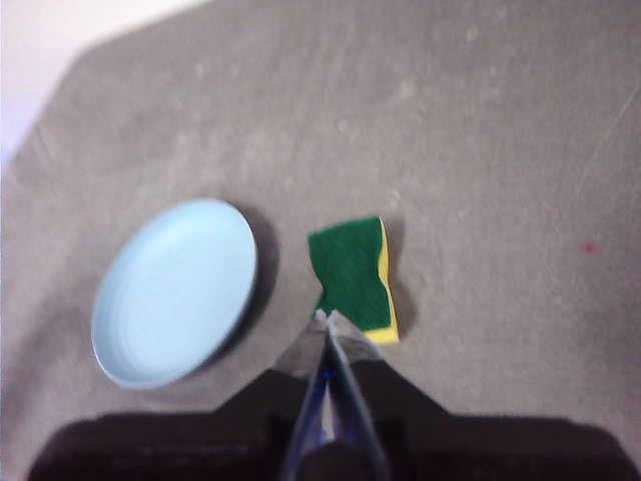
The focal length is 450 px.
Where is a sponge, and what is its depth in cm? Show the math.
Position in the image: (348, 253)
Endpoints: (323, 287), (387, 279)
Span in the image = √((387 - 323)² + (287 - 279)²) = 64 px
True span ≈ 5.2 cm
Distance from the camera = focal length · true span / span in the image = 450 · 5.2 / 64 = 36.6 cm
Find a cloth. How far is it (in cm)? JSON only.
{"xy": [475, 122], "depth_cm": 41.2}
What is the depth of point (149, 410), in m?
0.427
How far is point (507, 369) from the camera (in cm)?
30.8
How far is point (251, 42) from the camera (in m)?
0.651
